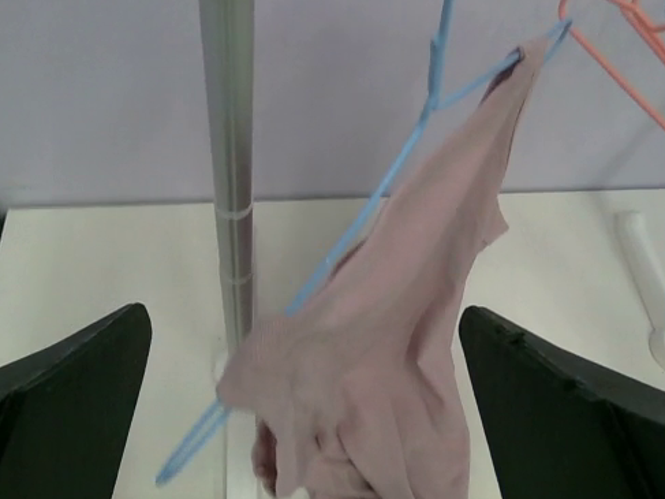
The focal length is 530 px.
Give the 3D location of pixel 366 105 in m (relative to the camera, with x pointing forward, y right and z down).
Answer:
(0.564, 0.036, -0.152)

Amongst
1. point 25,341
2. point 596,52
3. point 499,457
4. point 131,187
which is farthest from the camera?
point 131,187

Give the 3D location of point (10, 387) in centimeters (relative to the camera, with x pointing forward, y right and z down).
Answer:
(8.2, -5.1, 2.2)

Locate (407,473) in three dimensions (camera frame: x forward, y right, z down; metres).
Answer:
(0.529, 0.074, 0.222)

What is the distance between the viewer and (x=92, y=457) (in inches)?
4.16

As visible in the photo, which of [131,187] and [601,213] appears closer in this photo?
[131,187]

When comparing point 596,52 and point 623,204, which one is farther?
point 623,204

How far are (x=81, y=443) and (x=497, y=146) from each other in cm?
29.9

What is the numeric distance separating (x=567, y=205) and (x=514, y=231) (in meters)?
0.097

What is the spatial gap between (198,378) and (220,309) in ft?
0.270

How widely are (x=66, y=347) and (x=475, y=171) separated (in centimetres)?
27.5

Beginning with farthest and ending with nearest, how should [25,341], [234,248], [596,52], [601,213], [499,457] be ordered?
[601,213] > [25,341] > [596,52] > [234,248] > [499,457]

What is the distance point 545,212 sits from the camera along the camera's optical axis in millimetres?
733

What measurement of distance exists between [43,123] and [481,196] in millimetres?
443

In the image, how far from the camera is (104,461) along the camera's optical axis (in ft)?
0.368

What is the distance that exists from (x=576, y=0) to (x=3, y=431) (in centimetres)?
54.0

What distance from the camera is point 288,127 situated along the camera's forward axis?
1.908ft

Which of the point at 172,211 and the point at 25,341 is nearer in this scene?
the point at 25,341

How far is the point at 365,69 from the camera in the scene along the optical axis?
20.42 inches

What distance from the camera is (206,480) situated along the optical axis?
0.528 metres

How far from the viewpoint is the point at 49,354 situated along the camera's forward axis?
0.098 meters

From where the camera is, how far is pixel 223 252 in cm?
32.7

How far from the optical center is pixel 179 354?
58.7cm
